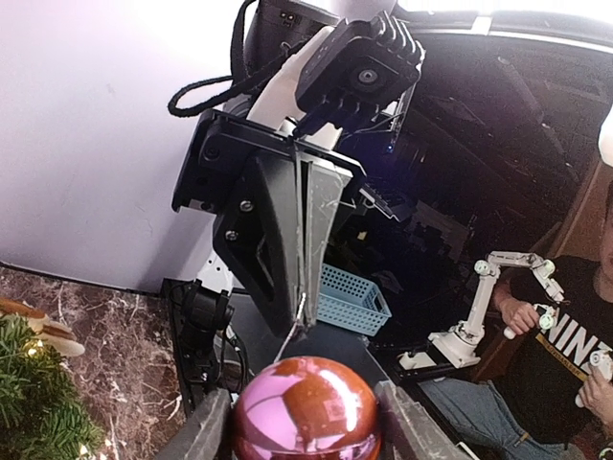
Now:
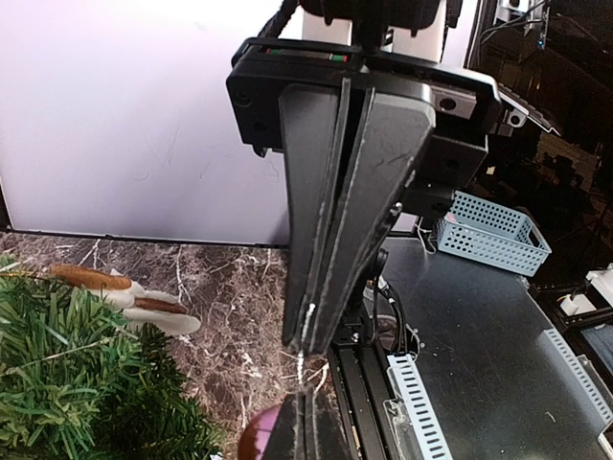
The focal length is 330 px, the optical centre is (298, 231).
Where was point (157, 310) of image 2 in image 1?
[56, 336]
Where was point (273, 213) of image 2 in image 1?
[142, 263]
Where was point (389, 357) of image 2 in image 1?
[232, 395]
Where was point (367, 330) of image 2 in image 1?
[215, 371]
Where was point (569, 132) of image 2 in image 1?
[445, 204]
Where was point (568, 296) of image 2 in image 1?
[407, 354]
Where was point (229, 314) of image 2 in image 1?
[101, 348]
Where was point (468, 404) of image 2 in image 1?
hidden
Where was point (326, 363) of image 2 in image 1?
[179, 395]
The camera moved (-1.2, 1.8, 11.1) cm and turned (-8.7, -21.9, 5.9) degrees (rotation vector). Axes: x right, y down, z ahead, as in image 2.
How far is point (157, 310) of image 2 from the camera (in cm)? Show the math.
Same point in image 1: (56, 336)
Lens distortion: too large to triangulate
Depth by eye ~ 20.6 cm
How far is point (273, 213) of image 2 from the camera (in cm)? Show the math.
Same point in image 1: (142, 263)
Lens distortion: too large to triangulate
Depth by eye ~ 67.4 cm
